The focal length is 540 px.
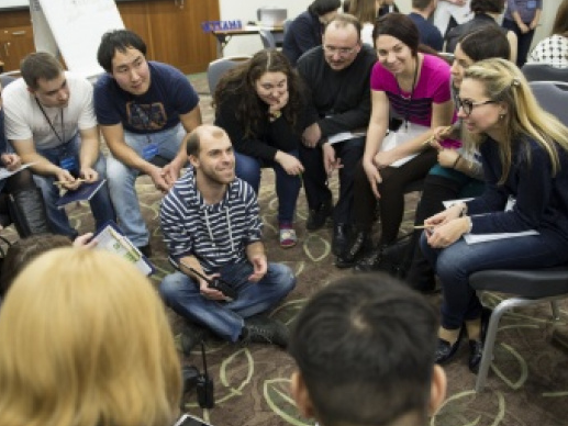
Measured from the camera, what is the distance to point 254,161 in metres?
2.89

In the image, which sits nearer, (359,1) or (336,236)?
(336,236)

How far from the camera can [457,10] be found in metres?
5.29

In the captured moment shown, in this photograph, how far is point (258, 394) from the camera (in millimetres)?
2002

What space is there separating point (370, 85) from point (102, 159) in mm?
1502

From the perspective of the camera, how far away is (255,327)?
224cm

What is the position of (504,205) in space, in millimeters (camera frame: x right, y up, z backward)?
(823, 27, -2042)

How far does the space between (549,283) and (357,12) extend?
3.09m

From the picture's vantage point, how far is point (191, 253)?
226cm

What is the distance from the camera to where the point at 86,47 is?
4130mm

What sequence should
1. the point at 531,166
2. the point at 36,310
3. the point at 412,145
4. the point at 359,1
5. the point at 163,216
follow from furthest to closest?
the point at 359,1
the point at 412,145
the point at 163,216
the point at 531,166
the point at 36,310

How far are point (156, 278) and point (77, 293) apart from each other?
201 centimetres

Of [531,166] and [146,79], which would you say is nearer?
[531,166]

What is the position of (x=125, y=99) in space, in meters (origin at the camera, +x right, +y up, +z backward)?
(-0.84, 0.60, -2.84)

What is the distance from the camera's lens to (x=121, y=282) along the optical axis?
81 cm

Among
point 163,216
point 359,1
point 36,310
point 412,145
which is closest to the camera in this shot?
point 36,310

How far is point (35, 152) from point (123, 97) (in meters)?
0.53

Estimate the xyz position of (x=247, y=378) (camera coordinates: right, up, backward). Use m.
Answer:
(-0.14, -0.63, -2.09)

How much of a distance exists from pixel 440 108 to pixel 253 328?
1.34m

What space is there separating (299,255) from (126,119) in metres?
1.19

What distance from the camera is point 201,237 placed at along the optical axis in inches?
88.2

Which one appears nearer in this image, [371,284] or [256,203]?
[371,284]

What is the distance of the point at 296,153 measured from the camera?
3000 millimetres
